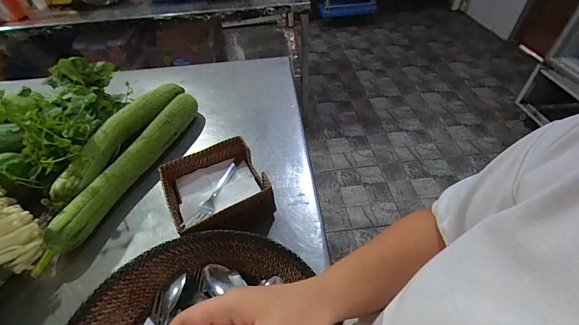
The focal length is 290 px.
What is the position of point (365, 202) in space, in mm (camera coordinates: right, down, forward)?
(422, 221, 1600)

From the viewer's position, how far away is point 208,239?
401 mm

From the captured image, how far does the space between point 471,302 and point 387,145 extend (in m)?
1.829

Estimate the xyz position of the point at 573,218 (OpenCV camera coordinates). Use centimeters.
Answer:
(15.7, 3.1, 15.9)

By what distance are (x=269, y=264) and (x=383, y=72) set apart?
2624 millimetres

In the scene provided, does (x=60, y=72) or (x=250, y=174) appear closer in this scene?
(x=250, y=174)

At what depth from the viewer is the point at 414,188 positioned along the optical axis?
1663mm

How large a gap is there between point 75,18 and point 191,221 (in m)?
1.622

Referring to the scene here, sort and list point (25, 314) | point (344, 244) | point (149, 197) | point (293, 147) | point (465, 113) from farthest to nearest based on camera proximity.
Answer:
point (465, 113) > point (344, 244) > point (293, 147) > point (149, 197) > point (25, 314)

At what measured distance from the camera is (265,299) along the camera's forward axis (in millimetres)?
225

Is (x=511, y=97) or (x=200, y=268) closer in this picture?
(x=200, y=268)

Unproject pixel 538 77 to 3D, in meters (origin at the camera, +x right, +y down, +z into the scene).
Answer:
(1.684, -0.578, 1.953)

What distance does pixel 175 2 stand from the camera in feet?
4.682

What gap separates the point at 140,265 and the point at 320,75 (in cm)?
240.5

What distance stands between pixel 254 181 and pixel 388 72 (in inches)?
99.87

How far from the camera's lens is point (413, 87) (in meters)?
2.442

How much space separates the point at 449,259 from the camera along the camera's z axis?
0.210 m

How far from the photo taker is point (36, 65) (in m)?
1.540

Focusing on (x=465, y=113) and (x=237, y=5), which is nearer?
(x=237, y=5)

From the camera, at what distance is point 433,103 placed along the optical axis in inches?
90.76

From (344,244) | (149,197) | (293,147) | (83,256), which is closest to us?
(83,256)

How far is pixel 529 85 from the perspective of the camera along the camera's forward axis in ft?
6.570

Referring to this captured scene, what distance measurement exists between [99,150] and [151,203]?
0.537ft
